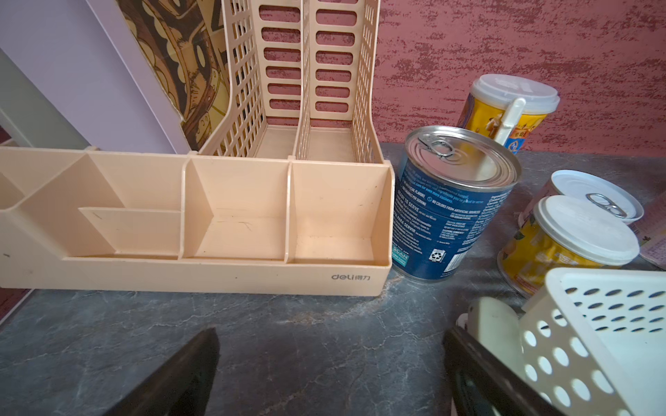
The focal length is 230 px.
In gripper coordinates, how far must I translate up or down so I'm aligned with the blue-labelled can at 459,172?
32 millimeters up.
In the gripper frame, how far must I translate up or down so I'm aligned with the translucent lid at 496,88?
82 millimeters up.
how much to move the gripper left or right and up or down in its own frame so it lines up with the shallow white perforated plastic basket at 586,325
136 millimeters to the right, 21 millimeters down.
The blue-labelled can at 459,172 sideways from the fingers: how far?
93 millimeters to the right.
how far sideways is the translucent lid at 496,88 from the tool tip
137 millimeters to the right.
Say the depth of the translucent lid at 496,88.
193 millimeters.
